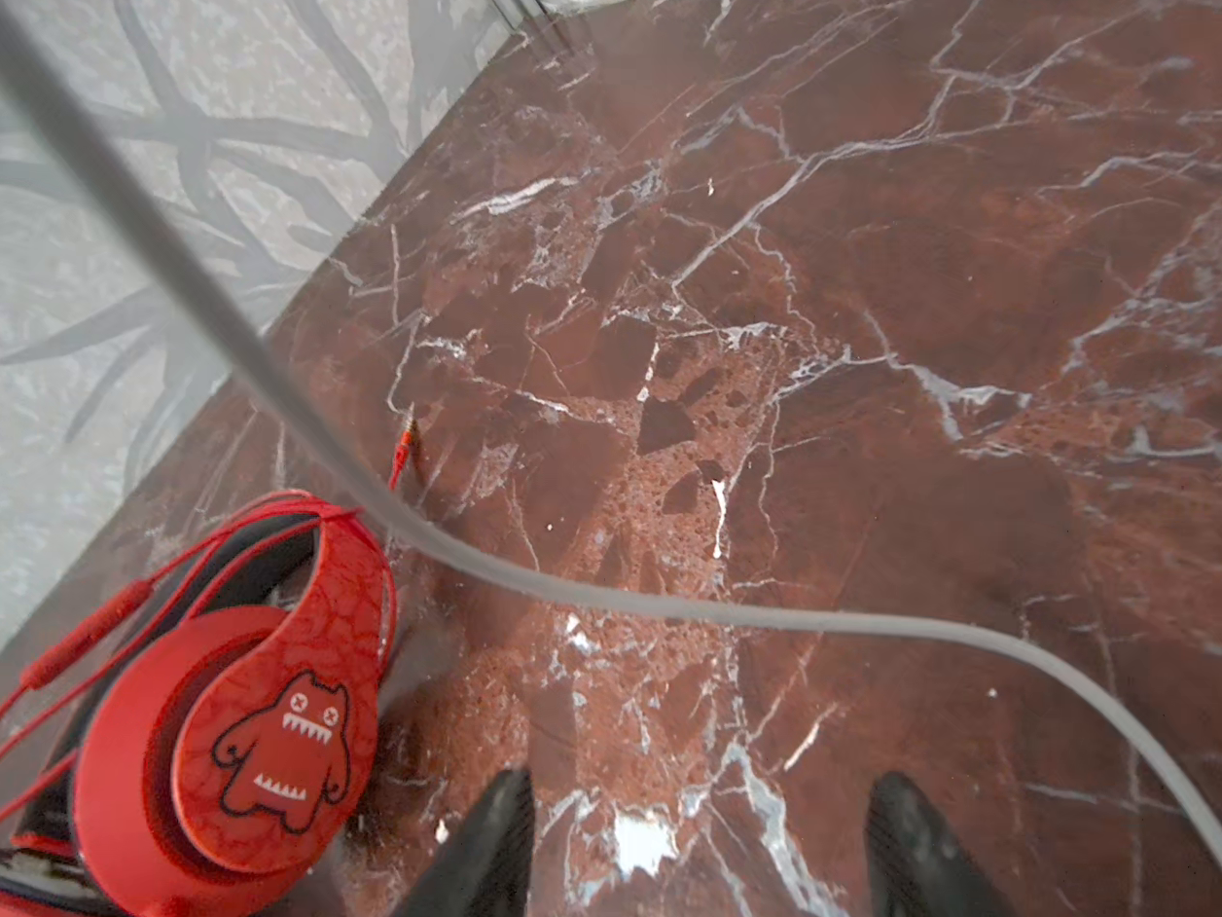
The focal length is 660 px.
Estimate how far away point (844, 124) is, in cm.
29.2
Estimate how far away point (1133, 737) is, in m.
0.138
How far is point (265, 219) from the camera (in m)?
0.592
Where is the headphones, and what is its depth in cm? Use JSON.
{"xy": [198, 790], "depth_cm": 18.1}
